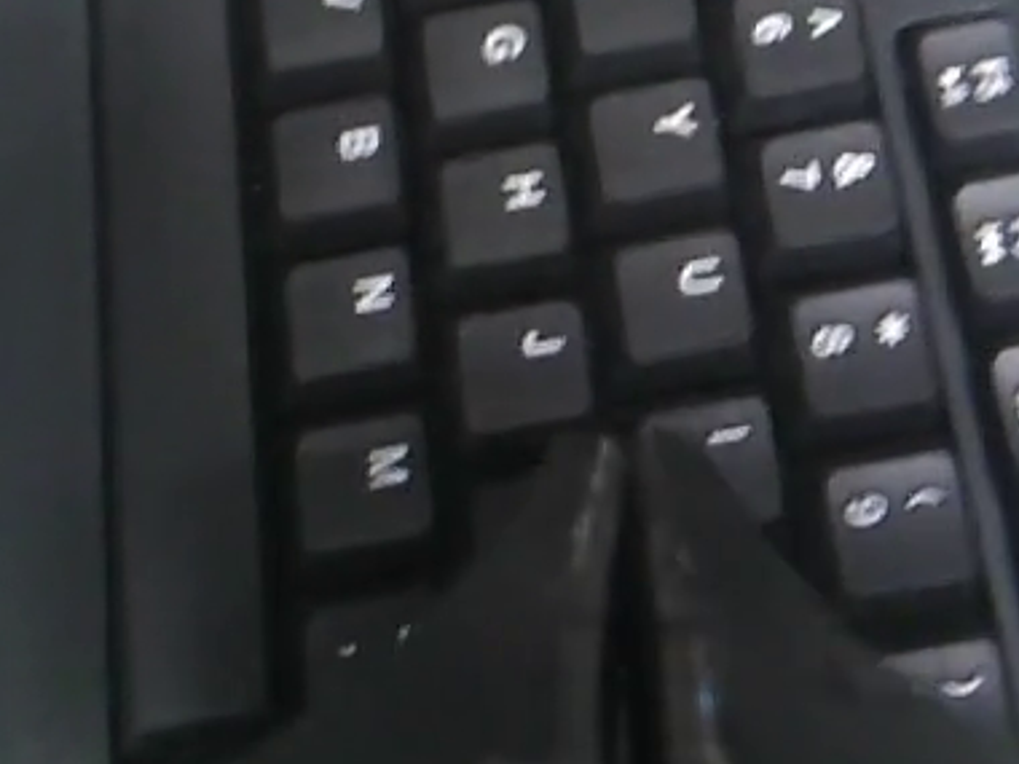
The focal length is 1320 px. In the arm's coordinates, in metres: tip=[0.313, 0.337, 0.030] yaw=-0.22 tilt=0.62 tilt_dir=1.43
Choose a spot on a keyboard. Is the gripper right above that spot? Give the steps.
Keyboard: pixel (500, 41)
Spot straight below the gripper: (630, 597)
Error right in the image ≈ -0.017 m
Error up in the image ≈ 0.065 m
Image right, in the arm's axes = (cos(yaw), sin(yaw)) = (cos(-0.22), sin(-0.22)) = (0.976, -0.218)
Image up, in the arm's axes = (-sin(yaw), cos(yaw)) = (0.218, 0.976)
Move = error right * image right + error up * image up = -0.017 * (0.976, -0.218) + 0.065 * (0.218, 0.976) = (-0.002, 0.067) m
Target = tip + move = (0.313, 0.337) + (-0.002, 0.067) = (0.311, 0.404) m
Length of the move = sqrt((-0.002)^2 + 0.067^2) = 0.067 m
Lined up (within 0.02 m)? 0.067 >= 0.02, so no
